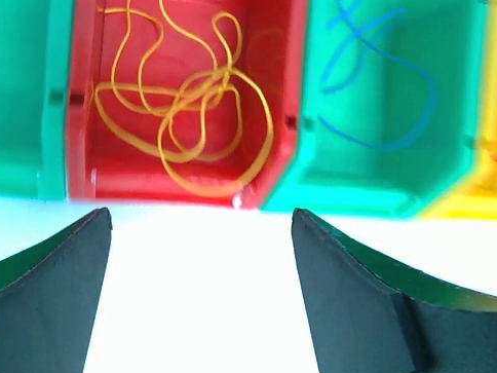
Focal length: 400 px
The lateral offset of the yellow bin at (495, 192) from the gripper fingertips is 23 cm to the right.
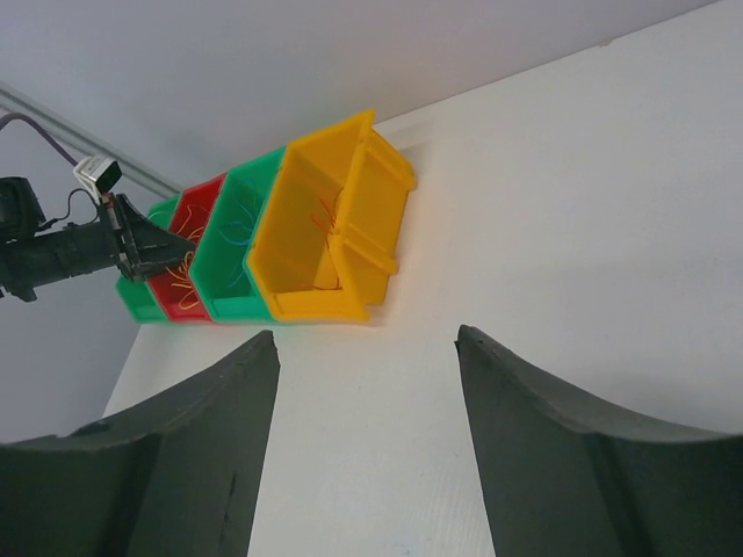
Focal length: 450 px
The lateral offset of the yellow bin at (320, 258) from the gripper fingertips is 5 cm to the left.
